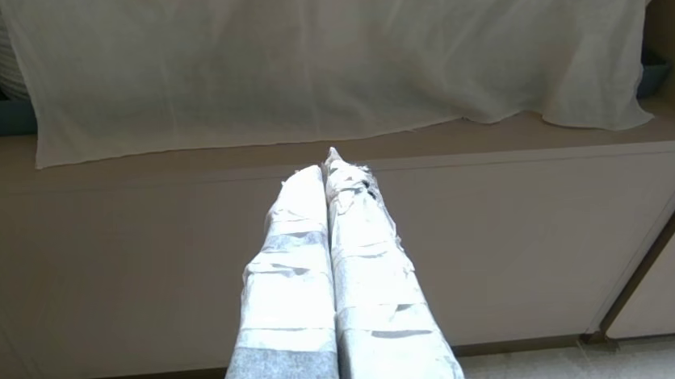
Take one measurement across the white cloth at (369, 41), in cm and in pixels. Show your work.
Actual span ≈ 64.6 cm
Edges: (11, 41), (640, 41)
Span in pixels = 640 - 11 = 629 px
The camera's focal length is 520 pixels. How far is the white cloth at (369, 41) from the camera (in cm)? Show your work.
Depth = focal length * actual span / span in pixels = 520 * 64.6 / 629 = 53.4 cm
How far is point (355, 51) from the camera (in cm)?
54.1
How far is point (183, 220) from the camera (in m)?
0.571
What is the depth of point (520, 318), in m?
0.745
